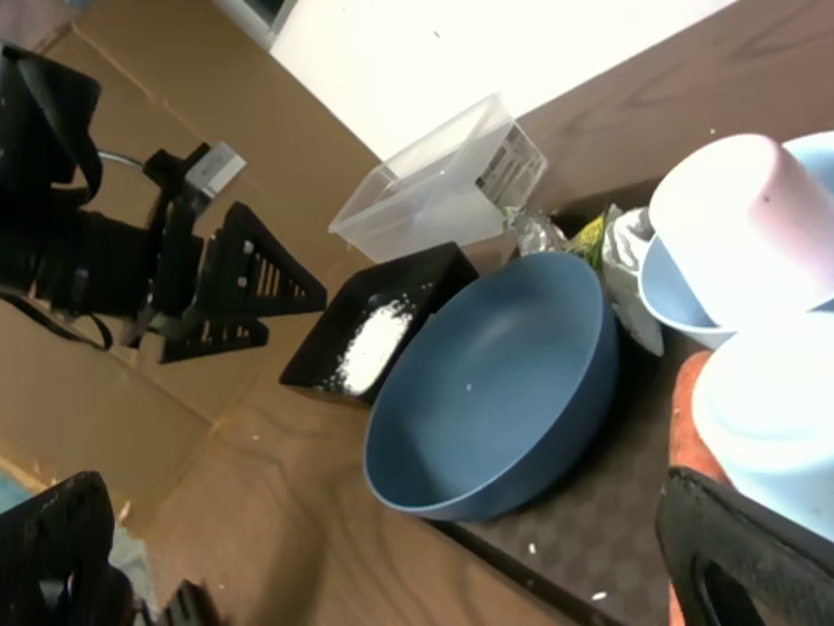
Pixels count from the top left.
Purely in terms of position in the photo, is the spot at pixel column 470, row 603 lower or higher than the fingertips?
In the photo, the spot at pixel column 470, row 603 appears lower than the fingertips.
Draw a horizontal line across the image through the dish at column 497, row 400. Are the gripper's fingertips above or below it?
The gripper's fingertips appear below the dish at column 497, row 400 in the image.
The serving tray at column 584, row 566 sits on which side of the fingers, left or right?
For the serving tray at column 584, row 566, it's right.
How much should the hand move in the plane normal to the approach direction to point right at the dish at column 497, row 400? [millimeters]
Move 89 millimetres right and 156 millimetres down.
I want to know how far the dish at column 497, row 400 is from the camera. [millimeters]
I'd estimate 405 millimetres.
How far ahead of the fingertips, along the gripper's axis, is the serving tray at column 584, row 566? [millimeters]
Approx. 124 millimetres.
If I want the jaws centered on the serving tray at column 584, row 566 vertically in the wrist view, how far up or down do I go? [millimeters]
Moving 154 millimetres down aligns it.
